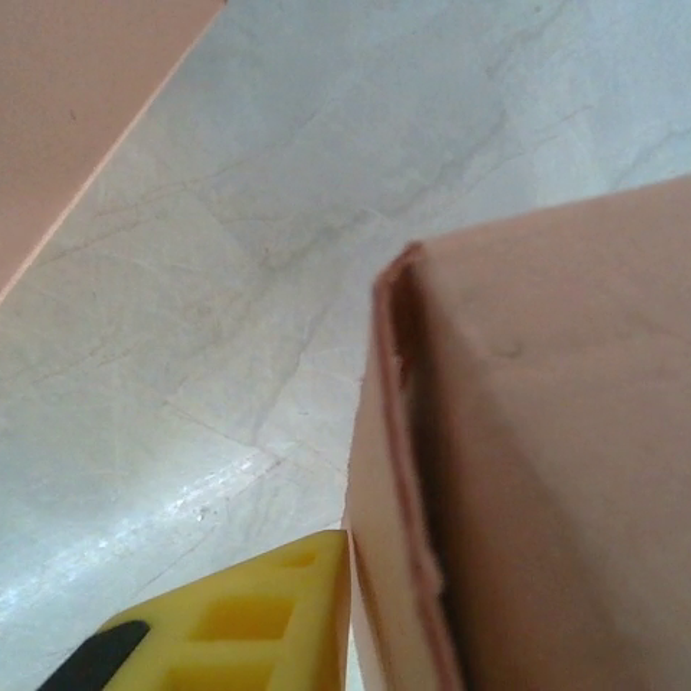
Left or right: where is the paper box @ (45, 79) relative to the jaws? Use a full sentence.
For alignment with the paper box @ (45, 79), the direction of travel is left.
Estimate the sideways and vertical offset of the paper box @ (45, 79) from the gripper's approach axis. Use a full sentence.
To line the gripper up with the paper box @ (45, 79) in its own frame, it should move 7.7 centimeters to the left and 7.1 centimeters up.
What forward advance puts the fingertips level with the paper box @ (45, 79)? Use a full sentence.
The axial distance from the jaws to the paper box @ (45, 79) is 6.9 centimeters.
